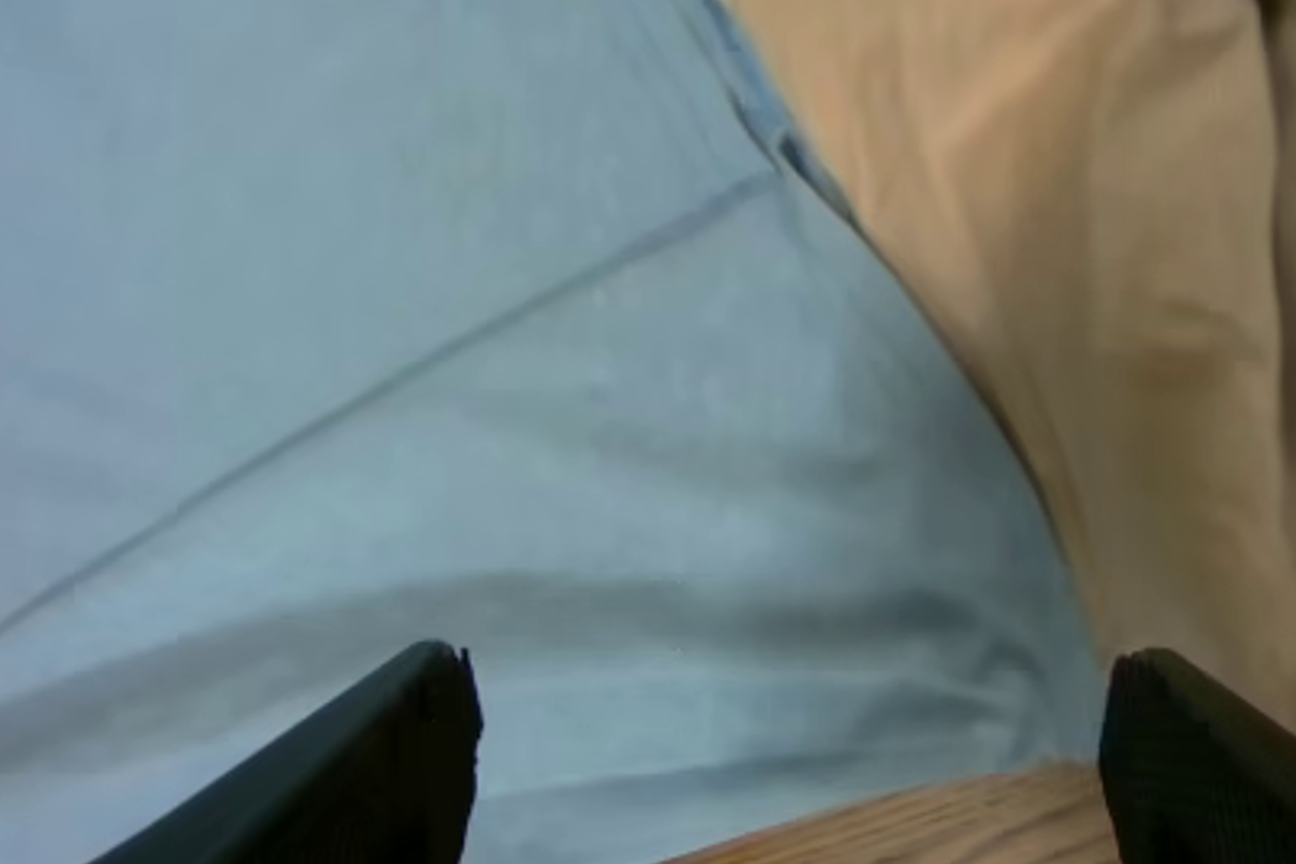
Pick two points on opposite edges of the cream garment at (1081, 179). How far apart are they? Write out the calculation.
Real size ≈ 7.9 cm
Endpoints: (907, 282), (1262, 73)
Apparent size = √((1262 - 907)² + (282 - 73)²) = 412 px
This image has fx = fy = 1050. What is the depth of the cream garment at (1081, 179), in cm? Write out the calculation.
Distance from the camera = focal length · real size / apparent size = 1050 · 7.9 / 412 = 20.1 cm
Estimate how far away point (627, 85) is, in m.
0.24
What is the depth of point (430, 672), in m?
0.09
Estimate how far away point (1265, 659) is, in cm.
17.1
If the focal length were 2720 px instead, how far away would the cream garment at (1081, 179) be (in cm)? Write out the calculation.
Distance from the camera = focal length · real size / apparent size = 2720 · 7.9 / 412 = 52.2 cm
